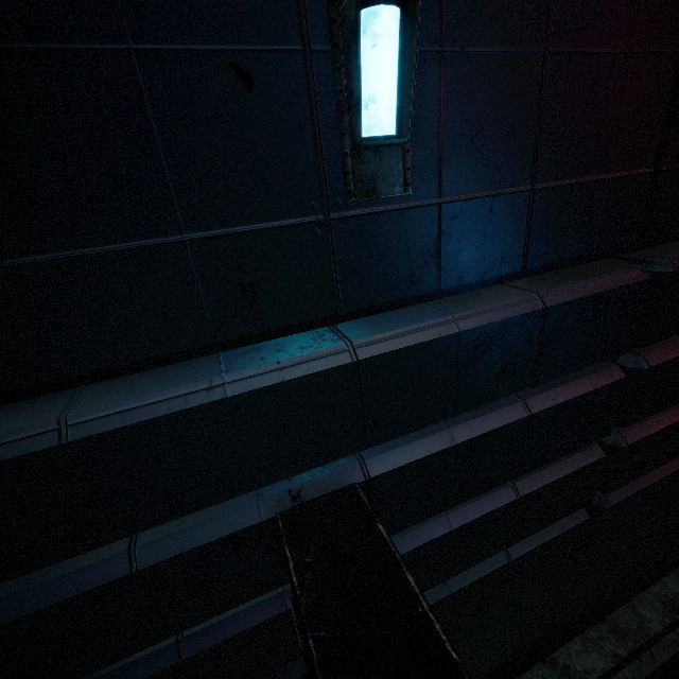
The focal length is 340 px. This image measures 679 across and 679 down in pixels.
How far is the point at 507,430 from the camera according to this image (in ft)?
9.18

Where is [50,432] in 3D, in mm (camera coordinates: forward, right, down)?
(1604, -1366, 439)

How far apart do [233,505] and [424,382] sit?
1.49 metres

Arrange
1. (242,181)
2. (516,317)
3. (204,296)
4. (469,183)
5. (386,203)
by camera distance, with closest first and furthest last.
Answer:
(242,181) → (204,296) → (386,203) → (469,183) → (516,317)

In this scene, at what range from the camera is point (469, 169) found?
2109 mm

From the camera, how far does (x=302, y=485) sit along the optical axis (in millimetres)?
2312

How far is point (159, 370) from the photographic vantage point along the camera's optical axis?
2.00m

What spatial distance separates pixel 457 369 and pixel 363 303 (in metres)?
0.82

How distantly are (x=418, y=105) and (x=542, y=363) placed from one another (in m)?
2.04

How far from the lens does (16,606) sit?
1.83 meters

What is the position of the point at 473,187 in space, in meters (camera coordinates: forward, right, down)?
(2.16, 0.86, -0.97)

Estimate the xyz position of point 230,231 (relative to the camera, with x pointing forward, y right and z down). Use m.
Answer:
(1.74, -0.56, -0.55)

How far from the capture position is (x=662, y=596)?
568 cm

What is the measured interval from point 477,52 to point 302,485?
2816 millimetres

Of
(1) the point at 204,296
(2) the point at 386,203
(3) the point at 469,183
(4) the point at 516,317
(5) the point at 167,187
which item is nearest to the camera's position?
(5) the point at 167,187

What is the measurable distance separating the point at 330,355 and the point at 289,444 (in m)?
0.59

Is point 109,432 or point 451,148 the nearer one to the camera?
point 109,432

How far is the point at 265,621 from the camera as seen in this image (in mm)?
2520

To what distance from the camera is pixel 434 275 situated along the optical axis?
2.28 metres

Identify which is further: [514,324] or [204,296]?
[514,324]

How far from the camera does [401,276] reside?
2193 millimetres

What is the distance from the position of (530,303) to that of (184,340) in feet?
7.62

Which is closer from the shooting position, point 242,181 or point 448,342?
point 242,181
